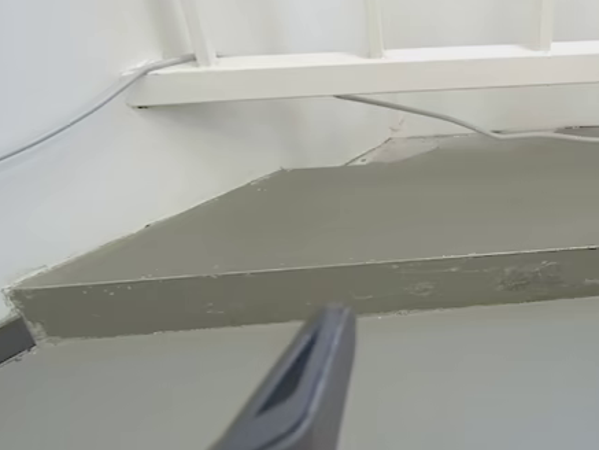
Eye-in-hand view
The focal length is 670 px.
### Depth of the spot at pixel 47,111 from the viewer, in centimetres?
about 79.4cm

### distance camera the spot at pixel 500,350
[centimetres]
about 72.4cm

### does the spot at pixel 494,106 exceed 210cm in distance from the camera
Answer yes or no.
no

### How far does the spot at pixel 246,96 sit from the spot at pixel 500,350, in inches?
about 16.4in

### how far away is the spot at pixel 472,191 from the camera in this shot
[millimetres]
about 893mm

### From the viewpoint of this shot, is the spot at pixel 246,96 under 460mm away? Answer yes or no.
no

